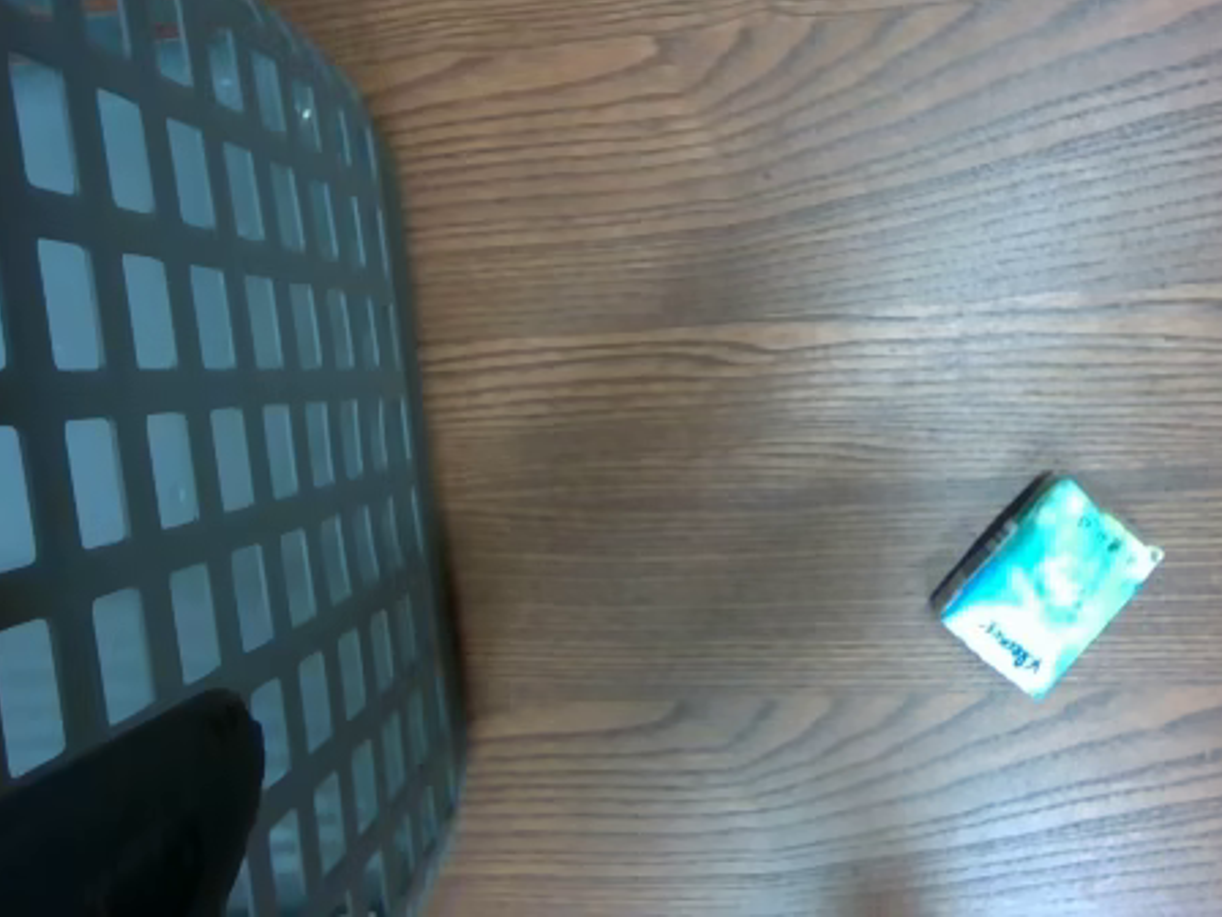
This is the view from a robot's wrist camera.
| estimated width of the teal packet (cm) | 7.1 |
